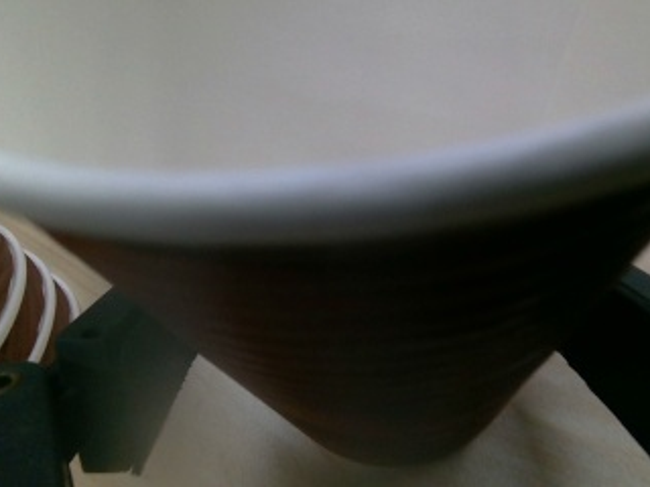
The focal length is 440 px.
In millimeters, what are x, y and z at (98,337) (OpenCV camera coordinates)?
(-35, 14, 68)

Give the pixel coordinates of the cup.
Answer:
(344, 252)

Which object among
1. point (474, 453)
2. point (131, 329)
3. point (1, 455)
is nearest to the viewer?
point (1, 455)

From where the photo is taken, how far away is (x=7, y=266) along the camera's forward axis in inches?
4.98

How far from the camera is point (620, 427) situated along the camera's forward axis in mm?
107

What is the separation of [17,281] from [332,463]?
0.102 meters

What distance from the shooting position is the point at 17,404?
0.059 m

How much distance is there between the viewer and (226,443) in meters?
0.121

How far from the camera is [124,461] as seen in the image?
75 millimetres

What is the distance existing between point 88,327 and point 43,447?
0.021 m

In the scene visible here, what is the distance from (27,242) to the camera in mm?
187

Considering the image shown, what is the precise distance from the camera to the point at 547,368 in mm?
119

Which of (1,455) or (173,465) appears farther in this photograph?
(173,465)

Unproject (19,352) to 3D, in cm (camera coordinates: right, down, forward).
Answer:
(-8.6, 3.1, 12.5)

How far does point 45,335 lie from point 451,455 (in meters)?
0.121

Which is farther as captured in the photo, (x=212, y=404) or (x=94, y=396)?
(x=212, y=404)

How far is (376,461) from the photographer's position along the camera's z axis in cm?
10.8

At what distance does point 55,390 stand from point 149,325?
16 millimetres
